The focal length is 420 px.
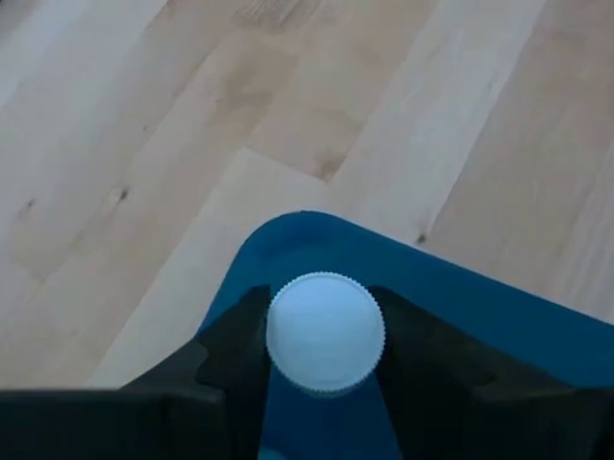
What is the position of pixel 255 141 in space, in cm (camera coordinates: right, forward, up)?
(-2.5, 19.5, 4.2)

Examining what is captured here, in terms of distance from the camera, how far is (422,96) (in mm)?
193

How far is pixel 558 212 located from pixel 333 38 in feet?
0.431

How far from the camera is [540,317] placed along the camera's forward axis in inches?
3.71

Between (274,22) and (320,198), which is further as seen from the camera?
(274,22)

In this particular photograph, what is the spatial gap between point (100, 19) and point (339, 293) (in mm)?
238

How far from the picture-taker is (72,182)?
19.9cm

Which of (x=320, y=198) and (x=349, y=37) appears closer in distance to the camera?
(x=320, y=198)

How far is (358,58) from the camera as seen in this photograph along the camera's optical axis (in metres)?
0.205

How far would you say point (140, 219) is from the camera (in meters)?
0.188

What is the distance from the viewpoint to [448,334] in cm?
7.8

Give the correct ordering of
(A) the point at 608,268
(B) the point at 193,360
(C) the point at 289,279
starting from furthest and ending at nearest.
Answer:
(A) the point at 608,268 > (C) the point at 289,279 > (B) the point at 193,360

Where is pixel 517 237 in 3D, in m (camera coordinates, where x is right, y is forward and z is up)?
(0.082, 0.166, -0.003)

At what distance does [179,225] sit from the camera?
185mm

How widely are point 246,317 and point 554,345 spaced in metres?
0.068

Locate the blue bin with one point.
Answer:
(485, 332)

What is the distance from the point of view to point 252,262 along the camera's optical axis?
0.105 m

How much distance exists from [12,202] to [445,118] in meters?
0.214
